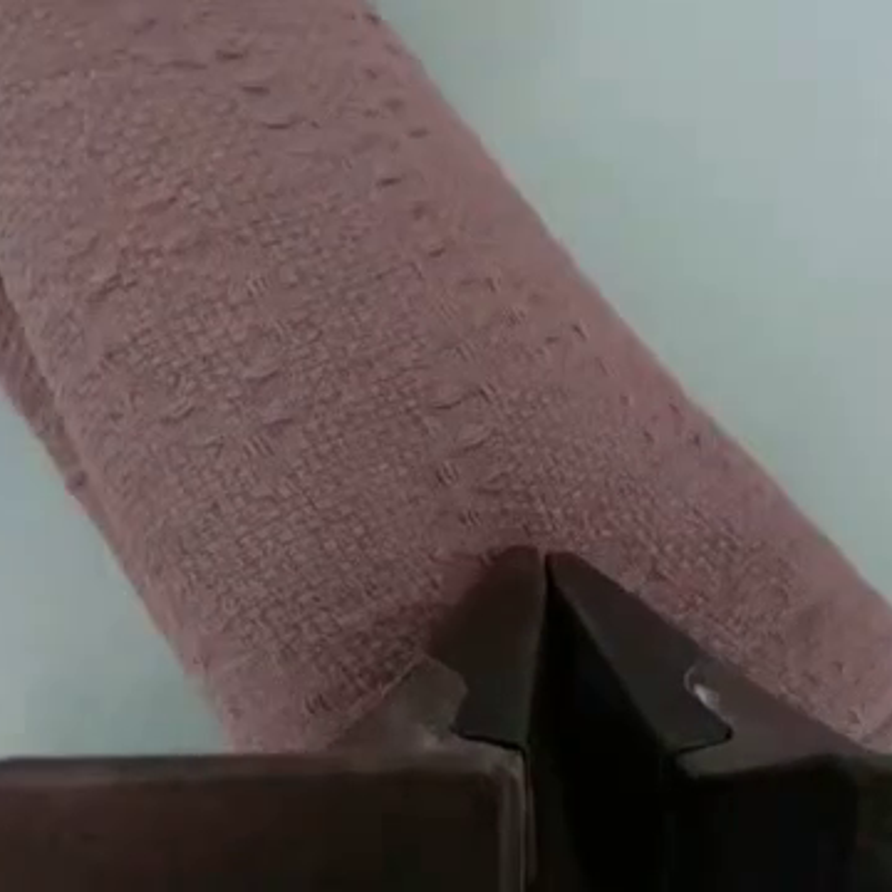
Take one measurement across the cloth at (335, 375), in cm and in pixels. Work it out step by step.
Actual size ~ 7.6 cm
Edge pixels: (122, 561), (529, 209)
Size in the image = sqrt((529 - 122)**2 + (561 - 209)**2) = 538 px
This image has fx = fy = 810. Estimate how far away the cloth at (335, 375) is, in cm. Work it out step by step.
Depth = focal length * actual size / size in the image = 810 * 7.6 / 538 = 11.4 cm
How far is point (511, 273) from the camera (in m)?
0.115
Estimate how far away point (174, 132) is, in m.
0.109
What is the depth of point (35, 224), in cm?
10.7
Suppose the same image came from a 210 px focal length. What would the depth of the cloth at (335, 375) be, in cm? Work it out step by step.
Depth = focal length * actual size / size in the image = 210 * 7.6 / 538 = 3.0 cm
